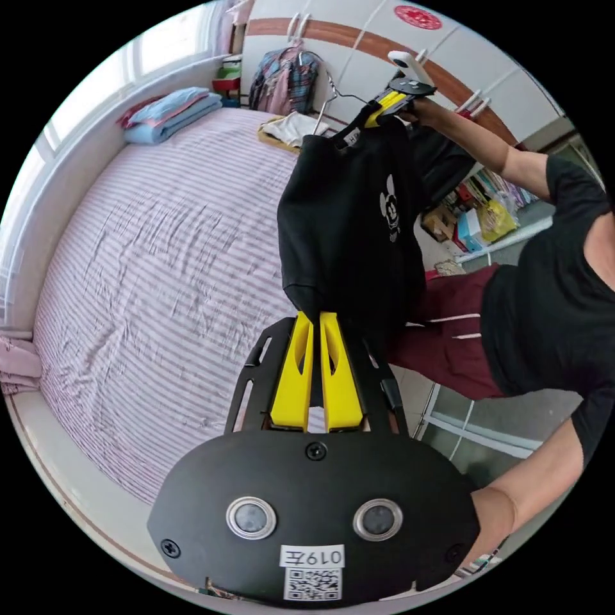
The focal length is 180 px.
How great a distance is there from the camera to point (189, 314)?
65.0cm

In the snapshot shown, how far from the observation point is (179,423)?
566 millimetres

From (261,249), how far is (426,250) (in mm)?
2068

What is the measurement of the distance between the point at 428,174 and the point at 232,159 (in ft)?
5.832

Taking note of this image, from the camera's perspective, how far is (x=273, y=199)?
2.597 ft

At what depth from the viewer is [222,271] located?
2.303 feet

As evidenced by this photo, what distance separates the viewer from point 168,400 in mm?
571

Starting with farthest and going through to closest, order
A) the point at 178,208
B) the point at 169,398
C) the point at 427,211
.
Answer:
the point at 427,211 → the point at 178,208 → the point at 169,398

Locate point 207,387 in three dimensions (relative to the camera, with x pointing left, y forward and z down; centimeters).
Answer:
(42.4, 62.9, 30.5)

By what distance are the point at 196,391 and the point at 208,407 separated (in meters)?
0.082

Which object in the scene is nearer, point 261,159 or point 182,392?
point 182,392

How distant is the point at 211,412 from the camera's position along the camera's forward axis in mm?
615

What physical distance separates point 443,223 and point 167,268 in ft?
8.860

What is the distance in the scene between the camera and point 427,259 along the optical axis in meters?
1.876

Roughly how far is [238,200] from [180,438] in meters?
1.143

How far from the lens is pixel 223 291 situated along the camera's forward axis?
0.696 meters

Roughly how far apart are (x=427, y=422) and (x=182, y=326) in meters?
2.294

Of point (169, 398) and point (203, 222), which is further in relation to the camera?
point (203, 222)

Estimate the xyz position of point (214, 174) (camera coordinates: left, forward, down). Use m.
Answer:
(0.521, 0.727, -0.744)

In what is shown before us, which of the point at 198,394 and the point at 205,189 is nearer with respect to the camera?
the point at 198,394

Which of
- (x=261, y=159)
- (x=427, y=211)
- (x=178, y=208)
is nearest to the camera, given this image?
(x=178, y=208)

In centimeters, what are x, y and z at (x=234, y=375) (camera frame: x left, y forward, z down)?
(30.8, 66.7, 25.2)

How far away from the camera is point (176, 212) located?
26.06 inches
